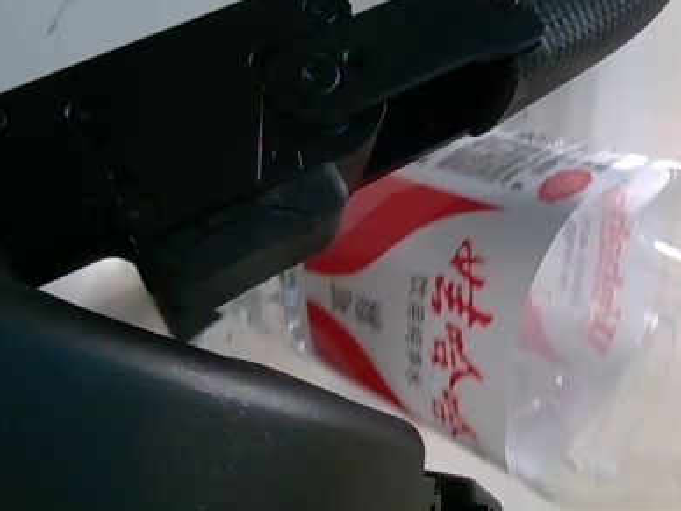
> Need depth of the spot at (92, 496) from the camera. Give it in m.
I'd say 0.058 metres.
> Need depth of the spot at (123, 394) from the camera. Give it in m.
I'd say 0.060 metres.
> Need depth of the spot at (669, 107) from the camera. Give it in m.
I'd say 0.418 metres.
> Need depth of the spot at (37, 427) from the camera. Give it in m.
I'd say 0.056 metres.
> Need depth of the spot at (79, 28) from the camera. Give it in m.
I'd say 0.163 metres.
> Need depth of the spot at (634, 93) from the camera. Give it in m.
I'd say 0.379 metres.
